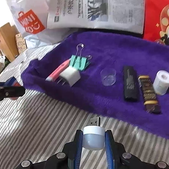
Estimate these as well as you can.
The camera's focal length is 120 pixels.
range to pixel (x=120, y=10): 25 centimetres.
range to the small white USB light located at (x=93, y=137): 10 centimetres.
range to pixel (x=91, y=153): 13 centimetres.
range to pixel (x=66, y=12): 29 centimetres.
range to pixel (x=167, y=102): 16 centimetres.
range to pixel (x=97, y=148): 10 centimetres.
